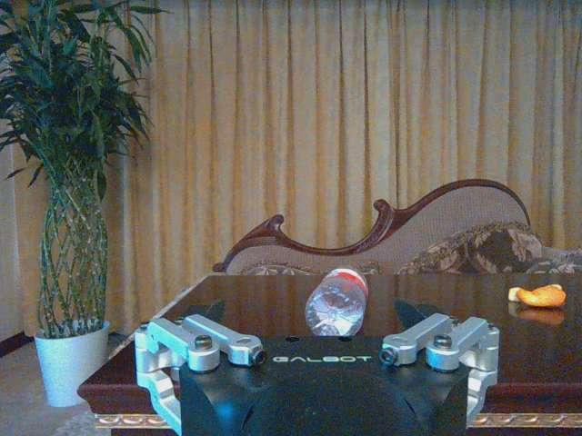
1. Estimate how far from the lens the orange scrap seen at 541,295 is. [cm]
51.3
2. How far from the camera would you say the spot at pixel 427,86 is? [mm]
2458
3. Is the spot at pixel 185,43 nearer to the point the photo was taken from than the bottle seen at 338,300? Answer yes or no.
no
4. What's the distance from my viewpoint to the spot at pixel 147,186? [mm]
2445
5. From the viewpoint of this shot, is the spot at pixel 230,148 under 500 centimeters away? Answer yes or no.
yes
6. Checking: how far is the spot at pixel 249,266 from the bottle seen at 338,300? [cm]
142.1
